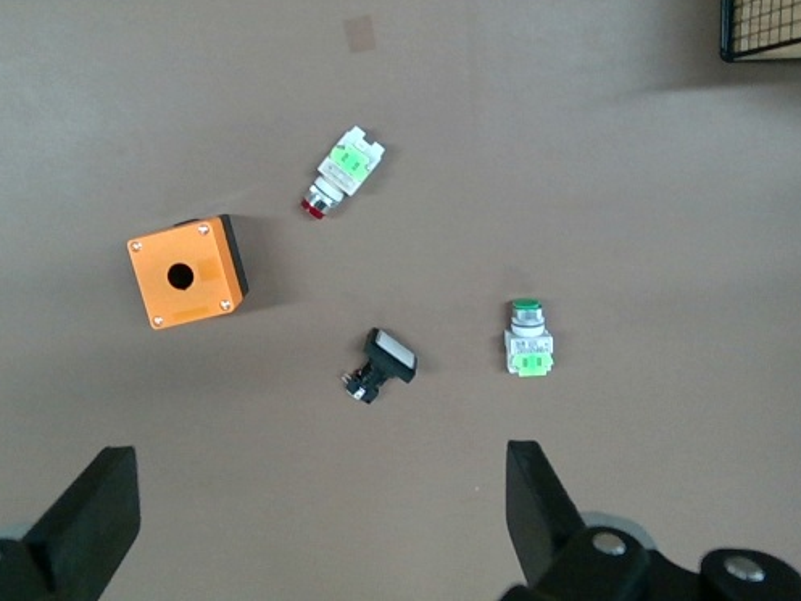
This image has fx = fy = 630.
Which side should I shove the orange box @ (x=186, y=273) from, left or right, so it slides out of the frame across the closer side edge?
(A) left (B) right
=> B
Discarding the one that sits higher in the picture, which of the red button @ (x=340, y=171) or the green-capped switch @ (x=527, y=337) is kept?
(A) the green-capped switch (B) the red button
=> A
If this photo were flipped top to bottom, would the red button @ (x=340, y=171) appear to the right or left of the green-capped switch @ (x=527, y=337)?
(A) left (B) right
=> A
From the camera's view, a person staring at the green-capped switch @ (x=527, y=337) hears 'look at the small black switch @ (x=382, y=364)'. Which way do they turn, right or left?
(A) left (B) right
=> A
